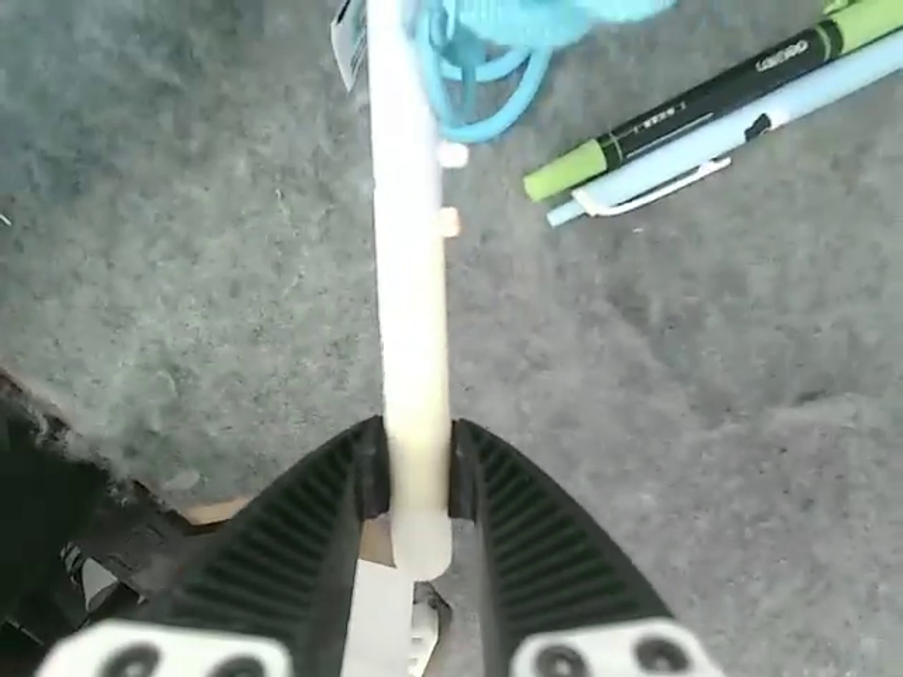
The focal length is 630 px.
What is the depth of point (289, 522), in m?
0.098
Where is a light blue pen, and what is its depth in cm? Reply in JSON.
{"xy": [692, 158], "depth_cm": 20.0}
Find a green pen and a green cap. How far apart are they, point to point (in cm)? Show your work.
Green pen: pixel (857, 24), depth ≈ 19.0 cm
Green cap: pixel (584, 162), depth ≈ 19.8 cm
Offset across the image ≈ 8.9 cm
Depth offset = 19.8 - 19.0 = 0.8 cm
Straight-line distance = √(offset across the image² + depth offset²) = √(8.9² + 0.8²) = 8.9 cm
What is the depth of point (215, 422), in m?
0.236
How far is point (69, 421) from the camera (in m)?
0.236
